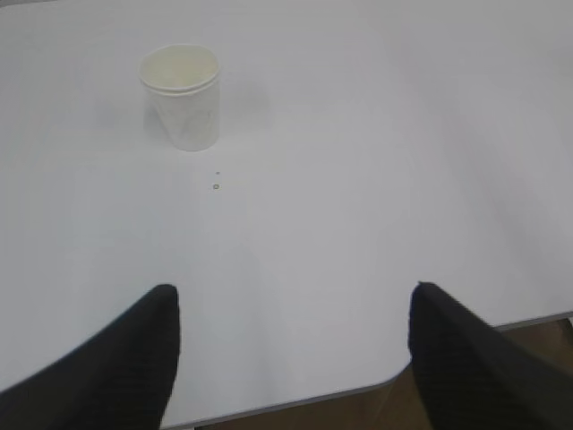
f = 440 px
In the real world, the longest dimension of the paper cup seen at (181, 98) is about 10.3 cm.
Measured across, the paper cup seen at (181, 98) comes to 6.7 cm.
The camera's distance to the paper cup seen at (181, 98) comes out to 40.4 cm.
